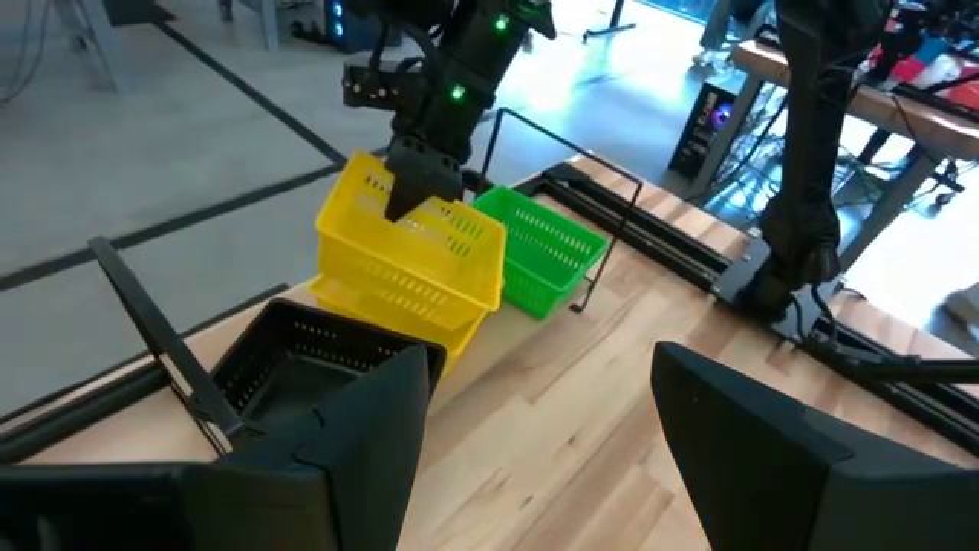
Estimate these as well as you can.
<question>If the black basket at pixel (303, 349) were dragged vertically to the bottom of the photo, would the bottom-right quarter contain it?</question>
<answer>no</answer>
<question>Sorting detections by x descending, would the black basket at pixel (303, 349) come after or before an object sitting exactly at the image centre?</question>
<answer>after</answer>
